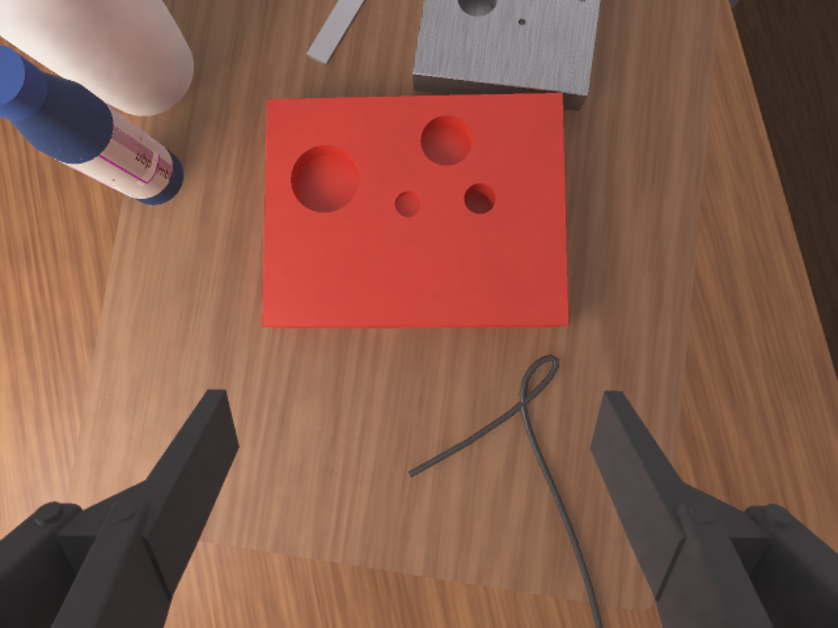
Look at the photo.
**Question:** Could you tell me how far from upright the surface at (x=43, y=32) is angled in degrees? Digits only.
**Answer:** 1

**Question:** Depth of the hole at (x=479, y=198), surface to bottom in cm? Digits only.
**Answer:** 2.0

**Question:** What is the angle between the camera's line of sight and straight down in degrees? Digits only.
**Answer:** 5

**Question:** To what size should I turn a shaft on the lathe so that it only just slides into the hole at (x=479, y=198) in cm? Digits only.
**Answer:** 2.0

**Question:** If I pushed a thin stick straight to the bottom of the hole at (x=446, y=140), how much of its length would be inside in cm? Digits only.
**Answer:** 1.3

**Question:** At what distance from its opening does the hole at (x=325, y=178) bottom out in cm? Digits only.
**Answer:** 1.5

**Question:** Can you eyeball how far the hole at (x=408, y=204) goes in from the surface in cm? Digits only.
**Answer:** 0.6

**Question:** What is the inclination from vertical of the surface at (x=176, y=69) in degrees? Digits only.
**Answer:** 7

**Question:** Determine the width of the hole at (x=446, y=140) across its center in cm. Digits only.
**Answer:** 3.4

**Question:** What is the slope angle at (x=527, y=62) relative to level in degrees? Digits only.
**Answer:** 0

